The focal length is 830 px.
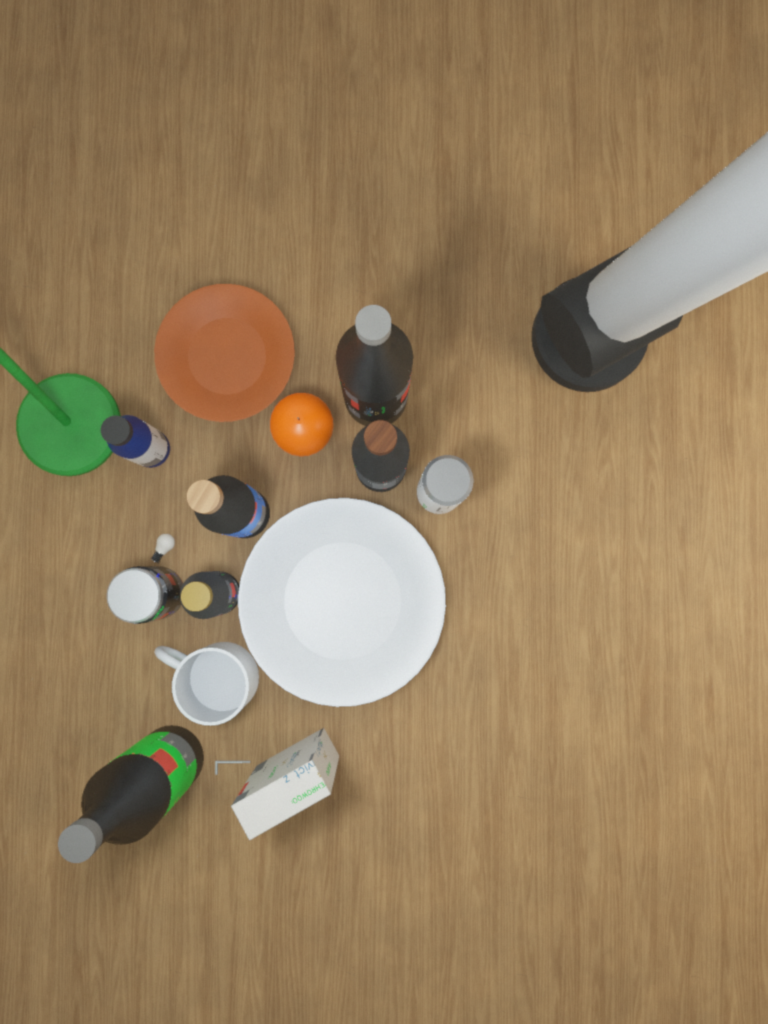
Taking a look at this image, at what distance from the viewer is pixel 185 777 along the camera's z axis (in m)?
0.876

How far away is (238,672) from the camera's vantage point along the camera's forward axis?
97.0 centimetres

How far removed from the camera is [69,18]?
1.028 m

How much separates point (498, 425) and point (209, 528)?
36.9cm

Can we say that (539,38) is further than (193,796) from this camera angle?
Yes

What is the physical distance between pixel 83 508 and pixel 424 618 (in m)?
0.424

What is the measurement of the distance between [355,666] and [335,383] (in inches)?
13.24

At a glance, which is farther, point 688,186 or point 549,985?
point 688,186

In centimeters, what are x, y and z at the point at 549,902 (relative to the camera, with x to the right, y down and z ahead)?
(19.1, 45.0, 95.8)

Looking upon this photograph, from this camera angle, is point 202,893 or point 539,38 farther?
point 539,38

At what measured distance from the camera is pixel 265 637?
96.3 centimetres

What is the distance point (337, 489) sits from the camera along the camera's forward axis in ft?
3.245

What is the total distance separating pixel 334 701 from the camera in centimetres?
95.1

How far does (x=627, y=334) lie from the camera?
0.828 metres

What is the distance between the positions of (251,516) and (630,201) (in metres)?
0.602

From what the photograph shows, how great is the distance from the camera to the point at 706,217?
1.891 feet

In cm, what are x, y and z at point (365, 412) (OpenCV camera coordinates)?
(-2.0, -10.8, 90.3)
